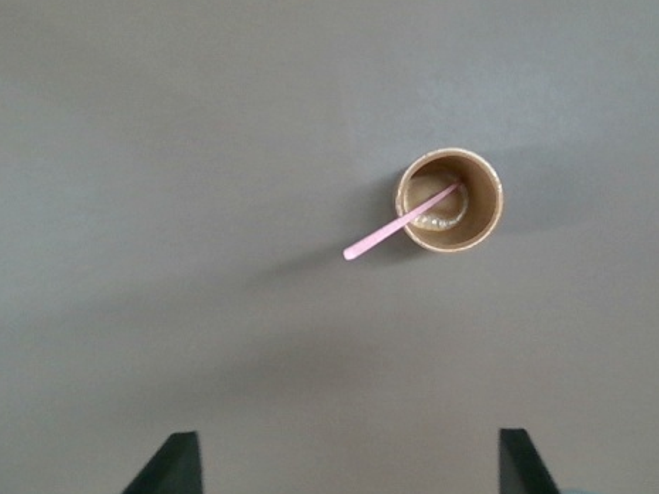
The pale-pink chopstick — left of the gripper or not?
no
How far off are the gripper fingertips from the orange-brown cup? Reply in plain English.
The distance from the fingertips to the orange-brown cup is 14.8 inches.
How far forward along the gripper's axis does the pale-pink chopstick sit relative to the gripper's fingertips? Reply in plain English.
Measured along the approach axis, the fingertips are short of the pale-pink chopstick by 9.3 inches.
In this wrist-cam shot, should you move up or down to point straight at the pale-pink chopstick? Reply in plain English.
In the wrist camera frame, the gripper points at the pale-pink chopstick by going up.
